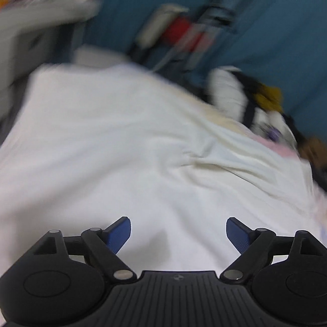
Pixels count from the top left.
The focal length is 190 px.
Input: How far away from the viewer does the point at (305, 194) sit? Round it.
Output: It's roughly 59 centimeters from the lens.
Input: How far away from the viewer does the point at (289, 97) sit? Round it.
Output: It's roughly 141 centimeters from the lens.
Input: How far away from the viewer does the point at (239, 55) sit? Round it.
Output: It's roughly 129 centimeters from the lens.
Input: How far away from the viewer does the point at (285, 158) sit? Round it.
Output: It's roughly 67 centimeters from the lens.
